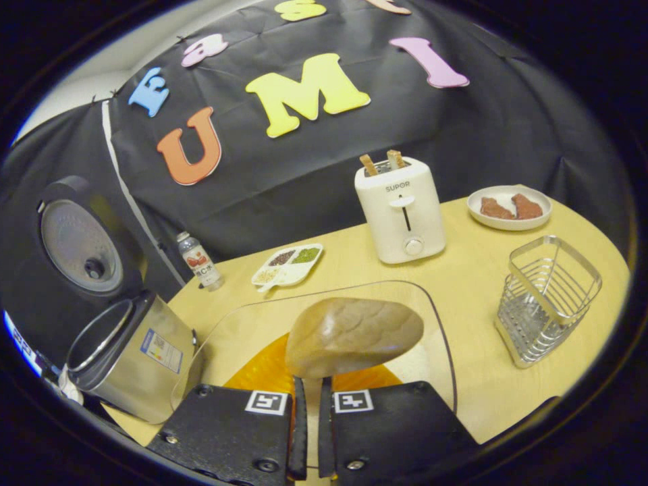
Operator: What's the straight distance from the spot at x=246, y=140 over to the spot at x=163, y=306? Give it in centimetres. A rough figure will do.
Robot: About 64 centimetres
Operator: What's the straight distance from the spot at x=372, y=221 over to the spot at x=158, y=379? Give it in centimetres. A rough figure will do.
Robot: About 39 centimetres
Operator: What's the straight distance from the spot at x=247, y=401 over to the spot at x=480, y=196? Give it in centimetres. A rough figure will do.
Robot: About 63 centimetres
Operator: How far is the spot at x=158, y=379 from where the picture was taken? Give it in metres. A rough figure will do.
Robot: About 0.14 metres
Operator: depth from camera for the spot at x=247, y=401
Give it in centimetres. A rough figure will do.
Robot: About 6 centimetres
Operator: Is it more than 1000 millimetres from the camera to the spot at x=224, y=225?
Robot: No
